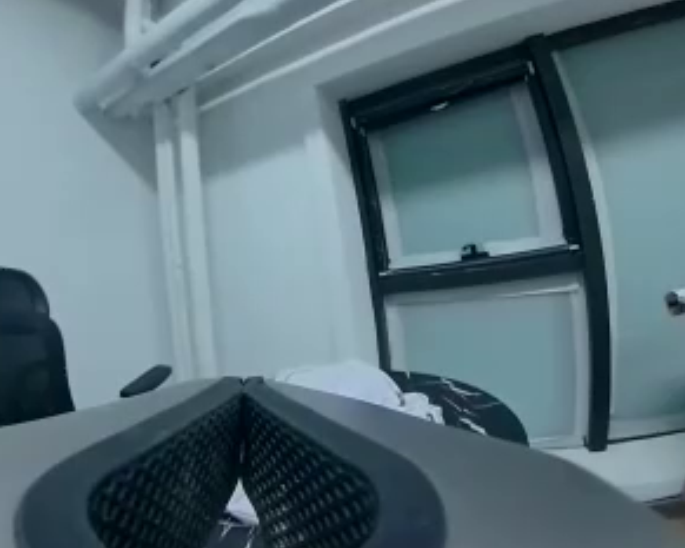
point column 342, row 31 z-depth (m)	1.29
point column 380, row 278 depth (from camera) (m)	1.67
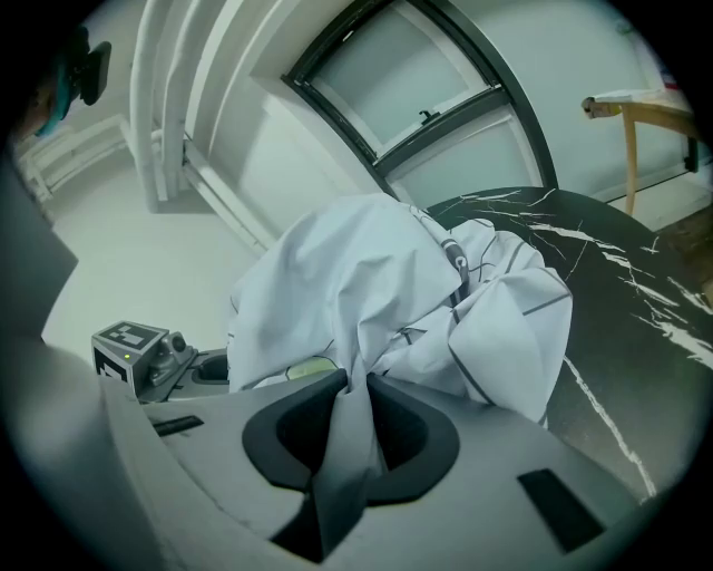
point column 298, row 202 z-depth (m)	0.94
point column 491, row 205 depth (from camera) (m)	0.22
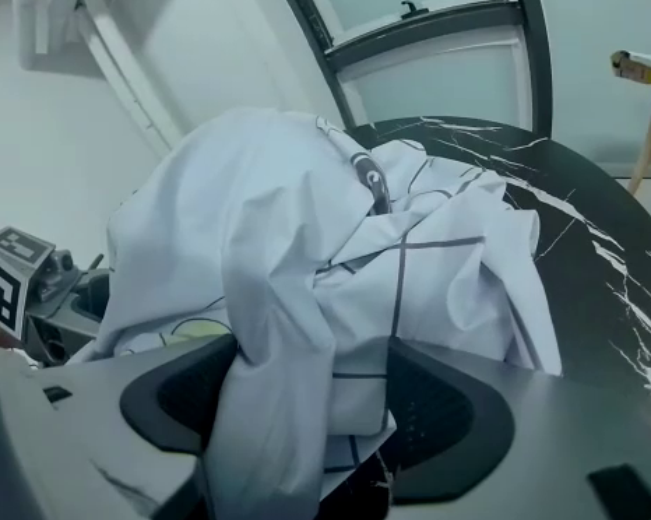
point column 310, row 201 z-depth (m)	0.12
point column 157, row 130 depth (from camera) (m)	0.73
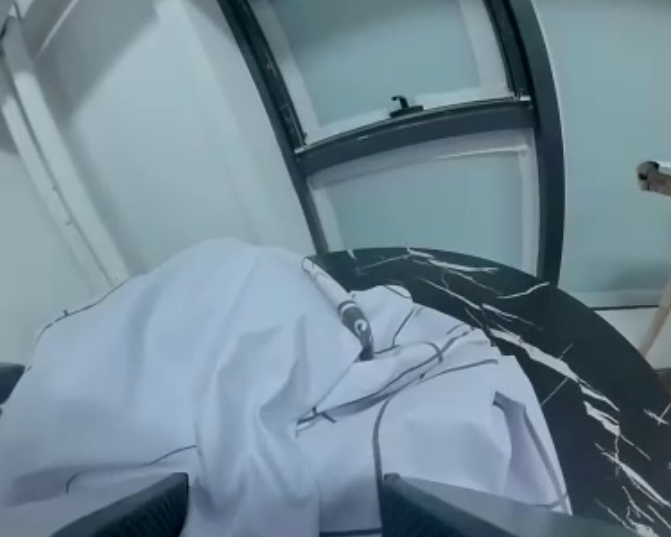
point column 139, row 108 z-depth (m)	0.76
point column 270, row 196 depth (from camera) (m)	0.87
